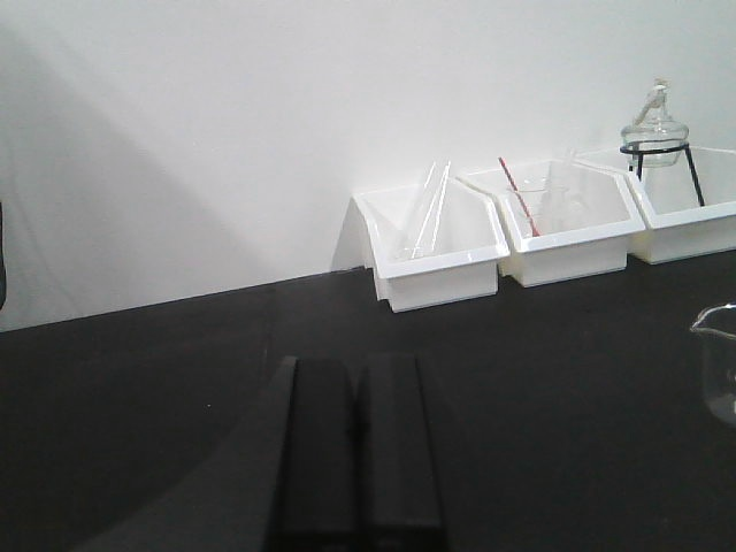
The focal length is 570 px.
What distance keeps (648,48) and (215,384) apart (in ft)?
2.535

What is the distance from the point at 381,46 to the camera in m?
0.802

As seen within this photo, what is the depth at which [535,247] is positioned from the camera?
656mm

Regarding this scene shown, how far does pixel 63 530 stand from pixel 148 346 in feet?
1.018

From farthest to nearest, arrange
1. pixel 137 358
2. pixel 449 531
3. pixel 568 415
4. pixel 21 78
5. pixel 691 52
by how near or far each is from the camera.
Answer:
pixel 691 52, pixel 21 78, pixel 137 358, pixel 568 415, pixel 449 531

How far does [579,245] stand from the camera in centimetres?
67.3

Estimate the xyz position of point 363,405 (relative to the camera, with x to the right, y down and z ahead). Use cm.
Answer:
(0.1, 2.6, 9.7)

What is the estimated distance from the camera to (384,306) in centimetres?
70.6

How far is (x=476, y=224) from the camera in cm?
71.4

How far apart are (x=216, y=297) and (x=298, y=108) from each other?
30.0 cm

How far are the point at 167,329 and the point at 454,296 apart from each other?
1.231 ft

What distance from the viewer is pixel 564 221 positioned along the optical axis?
82.2 centimetres

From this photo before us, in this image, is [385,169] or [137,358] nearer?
[137,358]

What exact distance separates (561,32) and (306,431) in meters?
0.868

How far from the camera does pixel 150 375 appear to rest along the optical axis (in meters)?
0.627

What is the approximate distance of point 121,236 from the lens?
0.829 meters

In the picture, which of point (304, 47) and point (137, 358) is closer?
point (137, 358)

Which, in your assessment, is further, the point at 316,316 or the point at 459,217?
the point at 459,217

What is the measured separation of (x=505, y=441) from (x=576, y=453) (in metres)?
0.050

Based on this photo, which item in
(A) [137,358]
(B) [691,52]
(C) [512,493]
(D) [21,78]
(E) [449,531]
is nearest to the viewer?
(E) [449,531]

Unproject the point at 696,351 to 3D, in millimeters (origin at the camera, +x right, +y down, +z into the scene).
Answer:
(298, 88, 503)

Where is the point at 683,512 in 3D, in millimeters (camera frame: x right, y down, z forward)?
(192, 153, 336)

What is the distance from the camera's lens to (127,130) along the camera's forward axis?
2.602 feet
